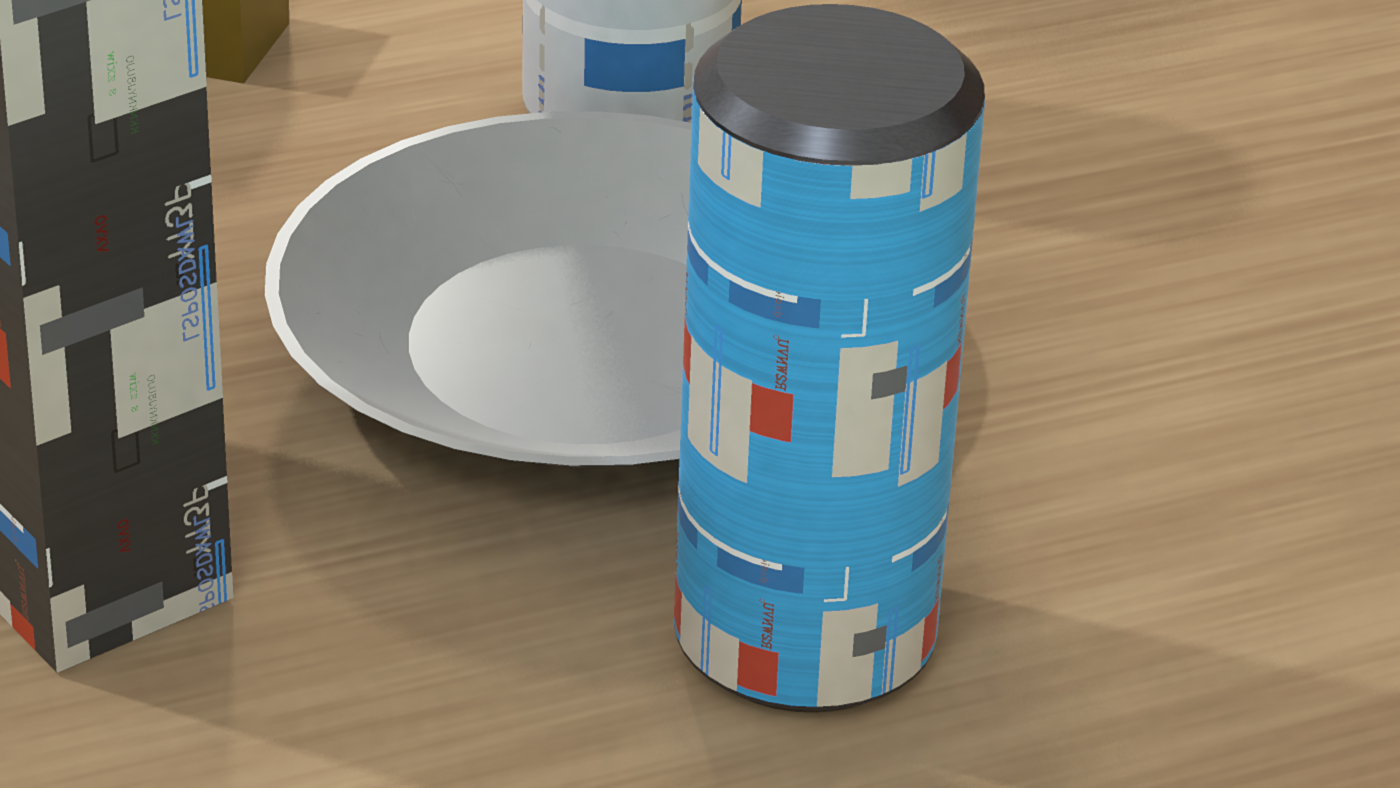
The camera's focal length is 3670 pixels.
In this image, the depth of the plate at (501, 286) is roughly 836 millimeters.
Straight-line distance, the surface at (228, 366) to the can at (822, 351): 193 millimeters.
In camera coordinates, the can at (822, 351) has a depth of 668 millimeters.
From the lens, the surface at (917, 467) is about 692 millimeters away.
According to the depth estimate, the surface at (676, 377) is 808 millimeters from the camera.
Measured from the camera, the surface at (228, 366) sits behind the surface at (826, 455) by 132 millimeters.
